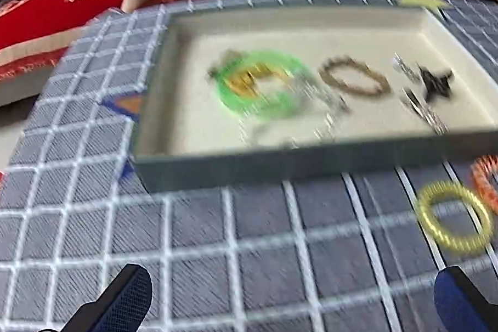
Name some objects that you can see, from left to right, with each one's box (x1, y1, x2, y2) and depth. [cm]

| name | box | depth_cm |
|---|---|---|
| light green ring | [216, 50, 312, 119] | 25.4 |
| brown bracelet | [319, 57, 391, 98] | 27.7 |
| yellow coil hair tie | [415, 182, 494, 256] | 21.1 |

